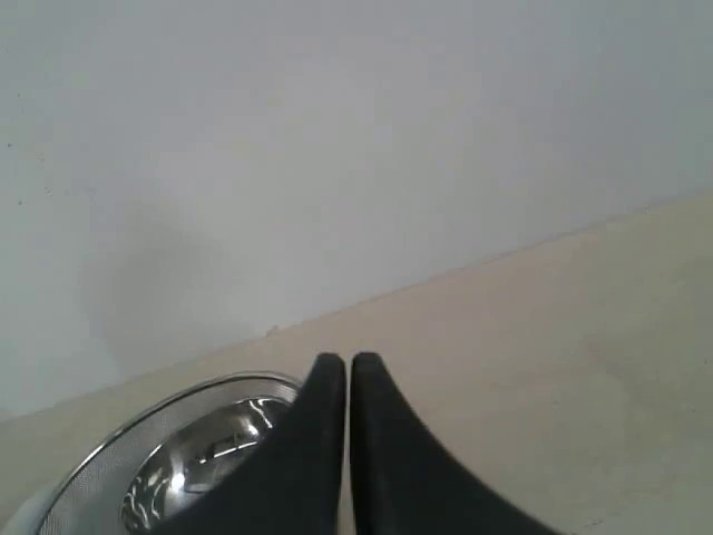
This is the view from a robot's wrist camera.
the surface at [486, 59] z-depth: 0.571 metres
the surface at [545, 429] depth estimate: 0.410 metres
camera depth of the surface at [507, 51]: 0.569 metres
